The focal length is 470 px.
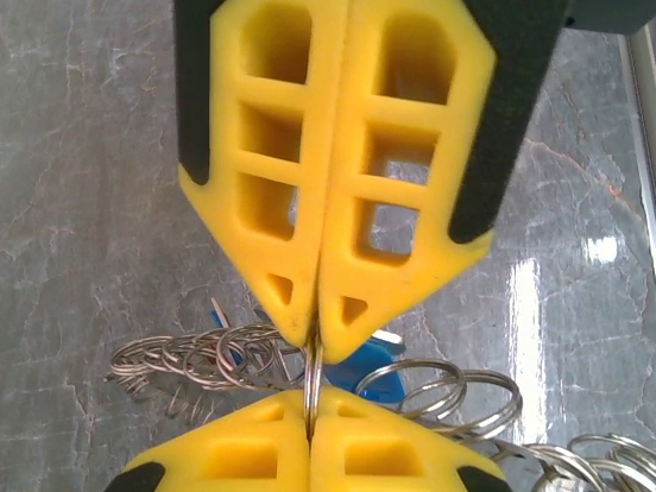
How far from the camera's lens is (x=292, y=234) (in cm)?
8.0

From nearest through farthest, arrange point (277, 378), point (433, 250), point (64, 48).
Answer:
point (433, 250)
point (277, 378)
point (64, 48)

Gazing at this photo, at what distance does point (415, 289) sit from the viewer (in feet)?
0.241

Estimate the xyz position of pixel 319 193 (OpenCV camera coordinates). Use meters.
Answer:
(-0.001, -0.008, 0.071)

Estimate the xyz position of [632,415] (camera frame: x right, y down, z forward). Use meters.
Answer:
(0.140, 0.078, 0.221)

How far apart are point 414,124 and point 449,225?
0.61 inches

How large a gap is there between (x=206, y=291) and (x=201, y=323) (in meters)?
0.017

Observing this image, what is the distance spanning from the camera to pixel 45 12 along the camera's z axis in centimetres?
32.6

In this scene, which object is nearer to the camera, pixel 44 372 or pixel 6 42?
pixel 44 372

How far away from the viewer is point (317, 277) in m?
0.078

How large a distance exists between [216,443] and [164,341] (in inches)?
6.79

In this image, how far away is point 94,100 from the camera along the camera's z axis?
293mm

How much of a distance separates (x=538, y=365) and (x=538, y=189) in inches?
3.93

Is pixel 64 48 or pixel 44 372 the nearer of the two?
pixel 44 372

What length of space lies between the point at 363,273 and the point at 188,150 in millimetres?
34

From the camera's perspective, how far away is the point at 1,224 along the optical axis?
0.839 ft

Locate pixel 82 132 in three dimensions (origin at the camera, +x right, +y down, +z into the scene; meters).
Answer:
(-0.154, -0.071, 0.282)

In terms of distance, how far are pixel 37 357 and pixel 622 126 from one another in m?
0.353

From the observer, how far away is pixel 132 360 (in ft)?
0.742

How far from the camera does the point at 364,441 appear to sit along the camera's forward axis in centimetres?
7.2

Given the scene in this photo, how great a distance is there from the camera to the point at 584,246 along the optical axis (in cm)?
25.6

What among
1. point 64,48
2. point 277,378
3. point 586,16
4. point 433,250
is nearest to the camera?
point 433,250

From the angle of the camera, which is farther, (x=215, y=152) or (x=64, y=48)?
(x=64, y=48)
